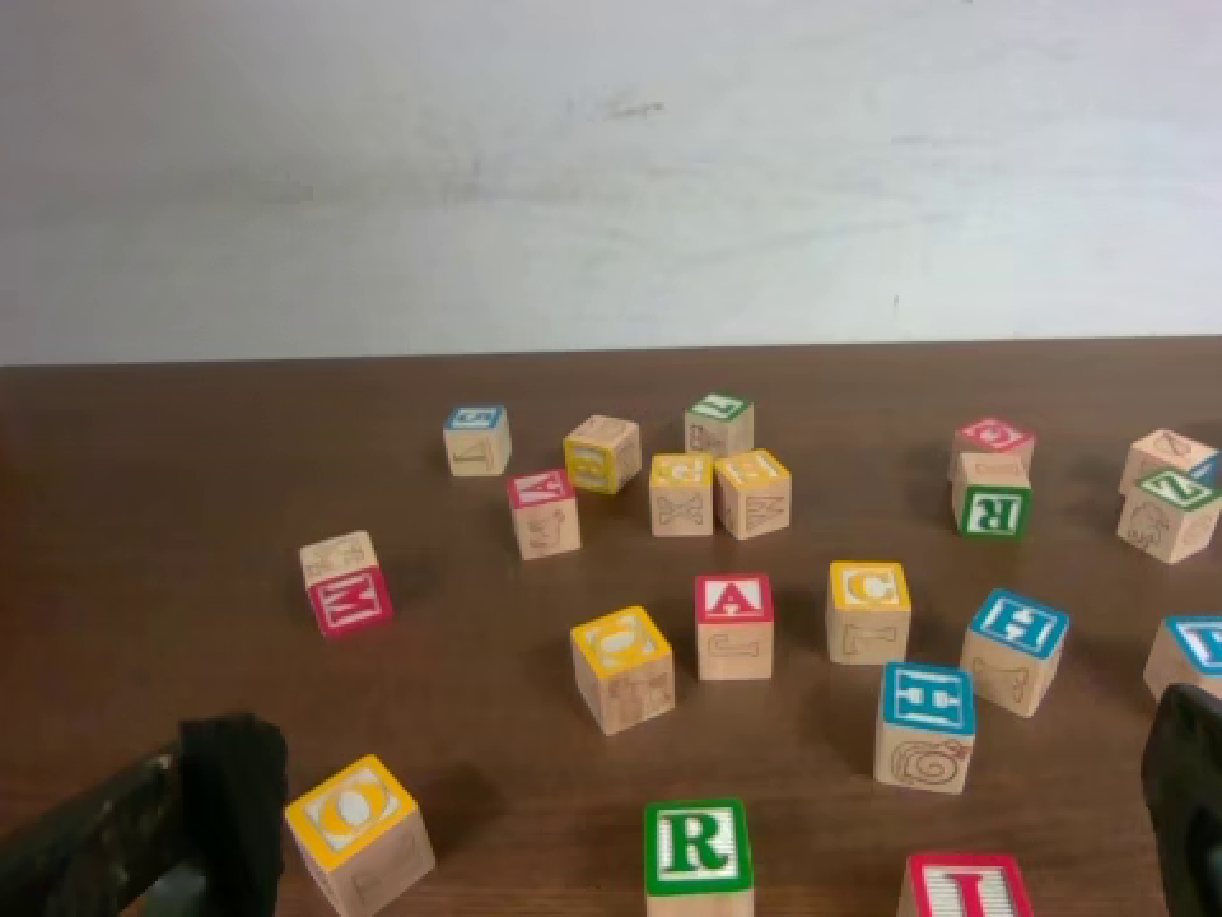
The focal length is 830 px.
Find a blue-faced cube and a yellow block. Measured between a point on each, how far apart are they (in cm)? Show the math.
Blue-faced cube: pixel (1019, 627), depth ≈ 30.9 cm
Yellow block: pixel (350, 811), depth ≈ 25.0 cm
Gap across the image ≈ 23.1 cm
Depth gap = 30.9 - 25.0 = 5.9 cm
Straight-line distance = sqrt(gap across the image^2 + depth gap^2) = sqrt(23.1^2 + 5.9^2) = 23.8 cm
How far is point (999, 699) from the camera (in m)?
0.315
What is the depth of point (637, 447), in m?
0.462
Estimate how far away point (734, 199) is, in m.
0.570
